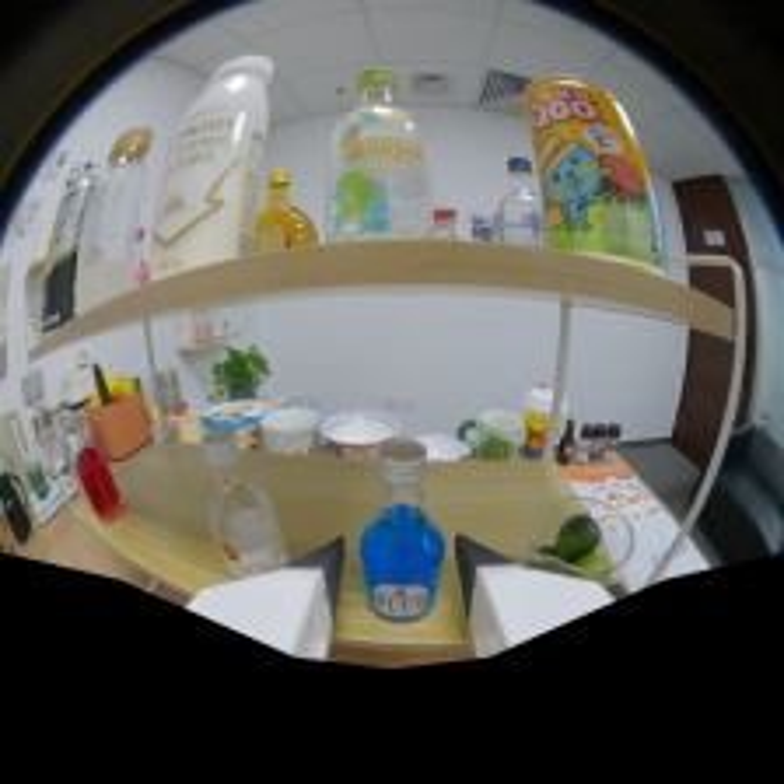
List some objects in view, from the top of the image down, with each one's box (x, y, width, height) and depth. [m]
clear glass bottle: [326, 70, 108, 172], 0.079 m
clear glass bottle: [500, 158, 42, 87], 0.157 m
clear glass bottle: [256, 172, 62, 80], 0.184 m
green potted plant: [210, 346, 60, 56], 1.290 m
white bowl: [322, 410, 77, 48], 0.549 m
white bowl: [262, 410, 60, 45], 0.527 m
clear glass bottle: [574, 424, 21, 42], 0.545 m
clear glass bottle: [203, 430, 84, 148], 0.126 m
white bowl: [416, 434, 56, 28], 0.581 m
glass bowl: [522, 497, 112, 87], 0.108 m

